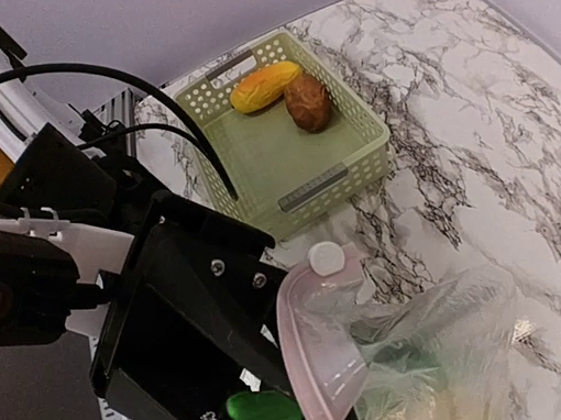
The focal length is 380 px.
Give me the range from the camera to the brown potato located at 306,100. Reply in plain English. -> The distance from the camera to the brown potato located at 306,100 is 19.4 inches.
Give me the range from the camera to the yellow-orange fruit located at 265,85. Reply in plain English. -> The distance from the camera to the yellow-orange fruit located at 265,85 is 21.3 inches.
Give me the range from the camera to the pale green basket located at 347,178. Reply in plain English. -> The distance from the camera to the pale green basket located at 347,178 is 16.8 inches.
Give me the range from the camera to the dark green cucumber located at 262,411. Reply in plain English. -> The distance from the camera to the dark green cucumber located at 262,411 is 5.4 inches.
